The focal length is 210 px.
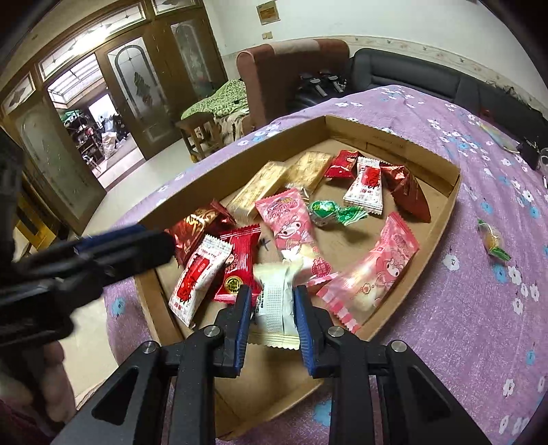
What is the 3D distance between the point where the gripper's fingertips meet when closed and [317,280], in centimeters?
3.5

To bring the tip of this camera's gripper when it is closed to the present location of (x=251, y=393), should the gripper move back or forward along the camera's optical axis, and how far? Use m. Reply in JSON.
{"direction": "back", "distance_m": 0.018}

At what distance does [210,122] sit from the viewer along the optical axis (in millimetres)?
1619

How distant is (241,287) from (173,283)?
0.10 metres

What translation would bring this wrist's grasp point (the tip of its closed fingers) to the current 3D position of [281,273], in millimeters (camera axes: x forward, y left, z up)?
(-6, -5, 15)

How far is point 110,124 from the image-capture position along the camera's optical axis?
331.3cm

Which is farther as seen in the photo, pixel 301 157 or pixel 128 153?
pixel 128 153

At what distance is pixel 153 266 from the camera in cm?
9.4

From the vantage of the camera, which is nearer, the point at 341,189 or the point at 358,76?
the point at 341,189

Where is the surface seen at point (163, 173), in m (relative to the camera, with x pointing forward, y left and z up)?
(2.066, 1.197, 0.710)

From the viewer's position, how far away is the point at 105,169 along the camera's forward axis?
2.96 meters

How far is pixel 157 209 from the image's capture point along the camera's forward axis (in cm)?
19.8

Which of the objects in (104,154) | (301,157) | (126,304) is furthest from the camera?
(104,154)

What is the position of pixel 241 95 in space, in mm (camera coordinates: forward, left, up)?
(1816, 302, 1461)

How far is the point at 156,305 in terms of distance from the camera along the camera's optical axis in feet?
0.46

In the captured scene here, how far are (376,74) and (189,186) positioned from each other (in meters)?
1.61

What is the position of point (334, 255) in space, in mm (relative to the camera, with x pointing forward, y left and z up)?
(164, -52, -16)

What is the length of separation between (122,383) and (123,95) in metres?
3.13

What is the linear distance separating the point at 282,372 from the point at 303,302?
59 mm

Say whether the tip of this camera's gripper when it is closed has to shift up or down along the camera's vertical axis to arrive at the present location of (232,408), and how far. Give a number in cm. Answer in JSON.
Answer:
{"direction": "down", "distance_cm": 7.9}

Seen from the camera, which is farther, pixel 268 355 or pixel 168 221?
pixel 168 221

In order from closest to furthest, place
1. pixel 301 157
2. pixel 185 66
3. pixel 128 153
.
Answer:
pixel 301 157, pixel 185 66, pixel 128 153

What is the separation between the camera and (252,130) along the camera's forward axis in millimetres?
1404

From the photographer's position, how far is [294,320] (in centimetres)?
10.7

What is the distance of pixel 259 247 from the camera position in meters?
0.18

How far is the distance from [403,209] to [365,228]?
2.02 inches

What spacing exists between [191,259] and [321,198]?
136mm
